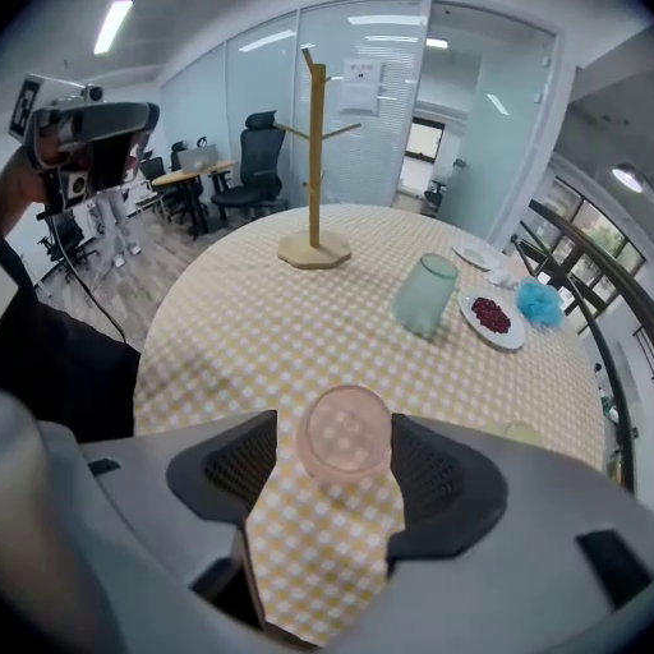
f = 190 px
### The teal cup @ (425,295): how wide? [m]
About 0.069 metres.

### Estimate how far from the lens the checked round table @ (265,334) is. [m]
About 0.250 metres.

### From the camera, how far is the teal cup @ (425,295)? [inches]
About 9.3 inches.

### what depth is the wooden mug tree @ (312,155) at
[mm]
About 256 millimetres.

